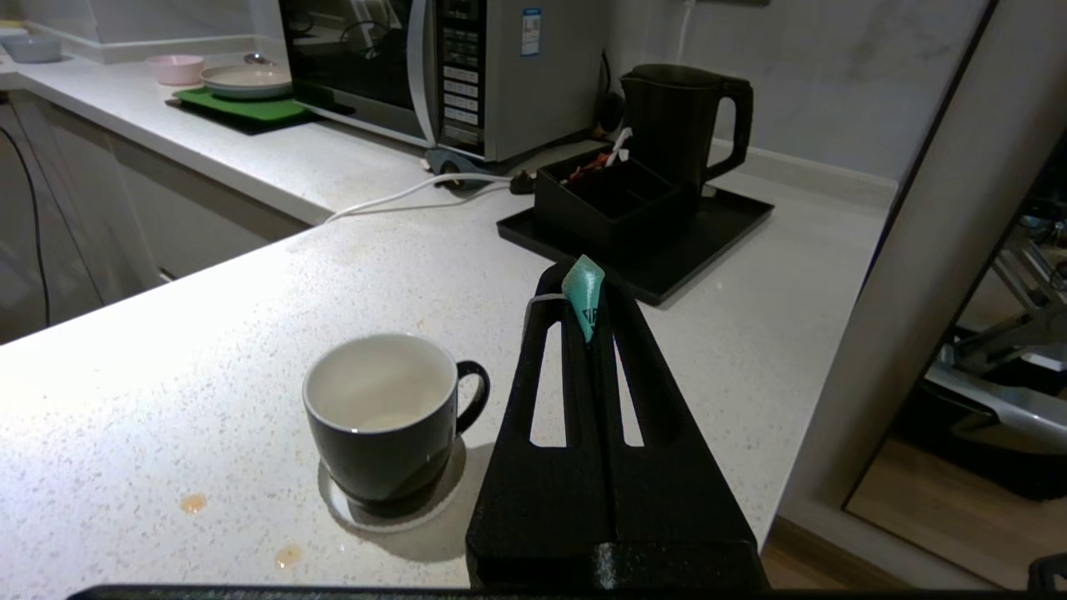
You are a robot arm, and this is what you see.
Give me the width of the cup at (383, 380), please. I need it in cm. Something like 10.2 cm.
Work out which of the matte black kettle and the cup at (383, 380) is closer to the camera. The cup is in front.
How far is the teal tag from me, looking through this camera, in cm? It's 10.9 cm away.
